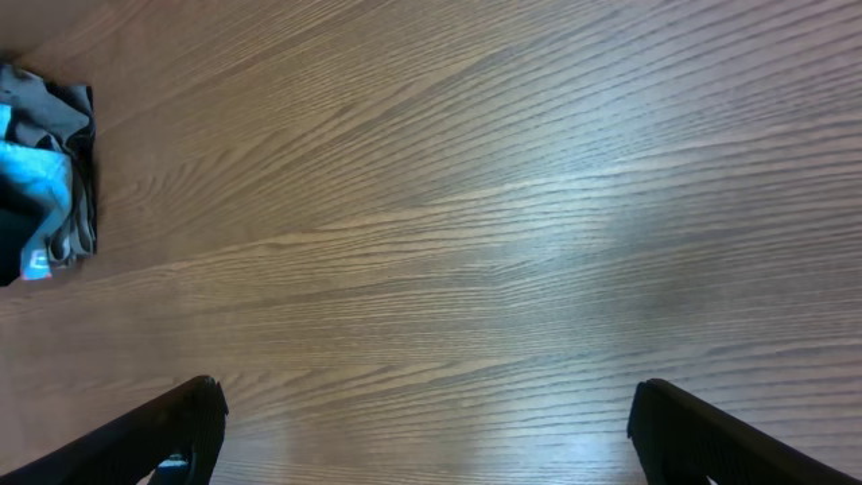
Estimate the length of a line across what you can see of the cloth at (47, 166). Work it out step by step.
Real size ≈ 27.3 cm
Edges: (46, 83), (49, 276)
Size in pixels = √((49 − 46)² + (276 − 83)²) = 193 px
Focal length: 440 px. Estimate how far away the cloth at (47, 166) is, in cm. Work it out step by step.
Distance from the camera = focal length × real size ÷ size in pixels = 440 × 27.3 ÷ 193 = 62.2 cm
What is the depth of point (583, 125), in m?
0.372
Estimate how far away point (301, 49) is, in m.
0.481
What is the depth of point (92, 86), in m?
0.634
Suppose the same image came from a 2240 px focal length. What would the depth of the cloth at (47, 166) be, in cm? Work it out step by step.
Distance from the camera = focal length × real size ÷ size in pixels = 2240 × 27.3 ÷ 193 = 316.8 cm
